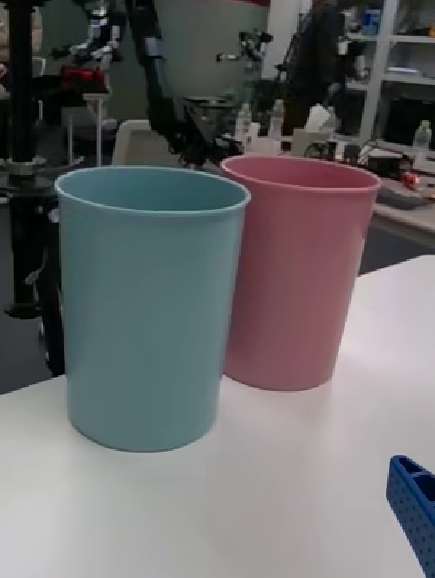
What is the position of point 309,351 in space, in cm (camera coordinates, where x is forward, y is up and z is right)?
(60.7, -6.6, 9.6)

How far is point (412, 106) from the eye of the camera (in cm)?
728.7

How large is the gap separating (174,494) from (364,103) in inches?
311.82

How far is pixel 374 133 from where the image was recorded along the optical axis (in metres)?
7.720

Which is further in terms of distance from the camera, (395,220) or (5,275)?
(5,275)

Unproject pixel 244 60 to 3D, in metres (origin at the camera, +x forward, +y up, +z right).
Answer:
(7.963, 3.119, 0.355)

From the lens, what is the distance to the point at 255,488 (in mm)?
476

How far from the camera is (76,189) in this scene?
1.647ft

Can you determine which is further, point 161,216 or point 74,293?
point 74,293

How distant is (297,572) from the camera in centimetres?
39.9

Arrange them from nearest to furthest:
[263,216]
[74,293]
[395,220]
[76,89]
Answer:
[74,293]
[263,216]
[395,220]
[76,89]

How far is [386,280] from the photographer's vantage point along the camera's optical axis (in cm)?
97.4

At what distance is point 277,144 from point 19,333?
153.1cm

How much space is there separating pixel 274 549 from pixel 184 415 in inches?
5.46

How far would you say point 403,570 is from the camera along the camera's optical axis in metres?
0.414

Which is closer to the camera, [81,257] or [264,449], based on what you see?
[81,257]

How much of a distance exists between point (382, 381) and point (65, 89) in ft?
14.615

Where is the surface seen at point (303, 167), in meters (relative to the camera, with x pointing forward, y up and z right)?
(0.672, 0.139, 0.098)

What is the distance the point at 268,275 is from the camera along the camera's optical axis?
1.862 feet

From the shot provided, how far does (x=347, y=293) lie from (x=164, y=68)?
414 millimetres

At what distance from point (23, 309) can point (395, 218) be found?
1248 mm

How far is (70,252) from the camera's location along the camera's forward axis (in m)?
0.451

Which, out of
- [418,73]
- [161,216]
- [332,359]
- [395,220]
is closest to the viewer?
[161,216]
